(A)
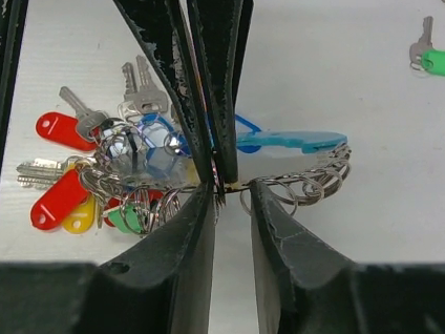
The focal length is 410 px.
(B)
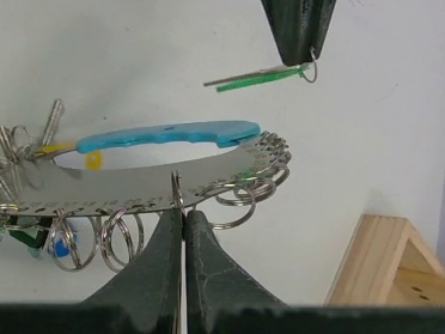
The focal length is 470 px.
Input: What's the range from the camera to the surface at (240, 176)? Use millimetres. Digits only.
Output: 171
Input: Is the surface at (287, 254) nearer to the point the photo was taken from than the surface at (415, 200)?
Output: Yes.
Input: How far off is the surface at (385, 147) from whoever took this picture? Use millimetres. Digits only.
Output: 548
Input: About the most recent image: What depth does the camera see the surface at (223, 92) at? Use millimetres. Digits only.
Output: 383
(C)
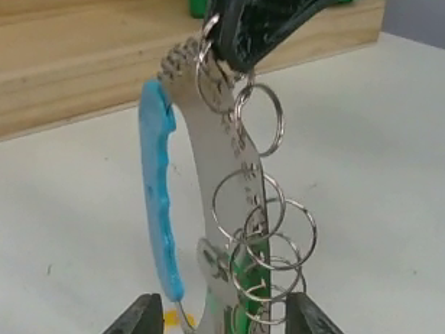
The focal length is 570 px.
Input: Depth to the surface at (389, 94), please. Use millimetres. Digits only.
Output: 567
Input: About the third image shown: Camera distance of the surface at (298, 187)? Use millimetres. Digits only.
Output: 444
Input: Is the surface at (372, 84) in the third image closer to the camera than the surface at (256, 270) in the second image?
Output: No.
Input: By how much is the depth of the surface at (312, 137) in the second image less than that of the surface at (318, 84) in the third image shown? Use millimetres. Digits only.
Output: 118
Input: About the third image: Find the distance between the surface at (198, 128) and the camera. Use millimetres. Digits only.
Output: 182
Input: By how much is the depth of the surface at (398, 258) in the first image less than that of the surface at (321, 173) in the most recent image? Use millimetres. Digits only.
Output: 171
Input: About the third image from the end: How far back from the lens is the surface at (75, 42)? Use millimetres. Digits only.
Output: 321
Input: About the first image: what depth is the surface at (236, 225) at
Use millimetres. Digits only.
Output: 288
